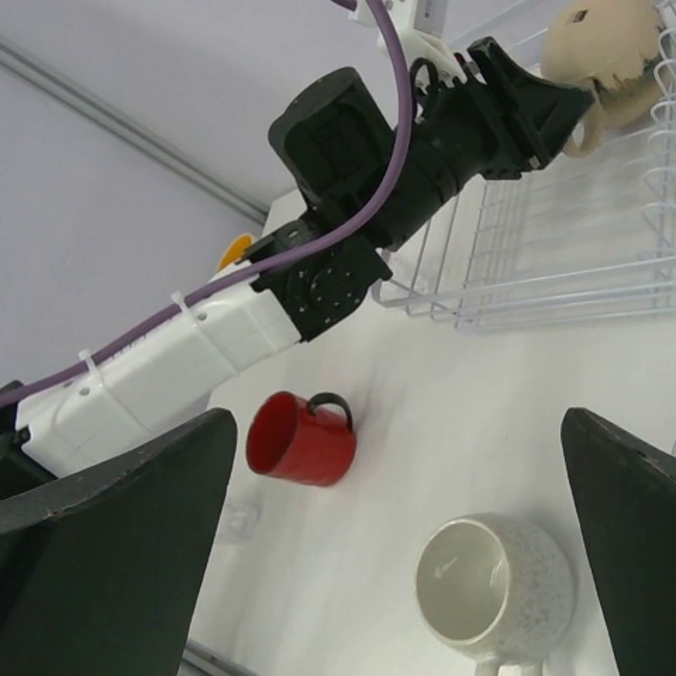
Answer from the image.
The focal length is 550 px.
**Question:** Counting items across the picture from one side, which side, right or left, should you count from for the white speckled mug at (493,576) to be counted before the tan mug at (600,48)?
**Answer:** left

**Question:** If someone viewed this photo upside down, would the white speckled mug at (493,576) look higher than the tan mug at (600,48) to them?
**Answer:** yes

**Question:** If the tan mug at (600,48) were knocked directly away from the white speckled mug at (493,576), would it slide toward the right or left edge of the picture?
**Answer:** right

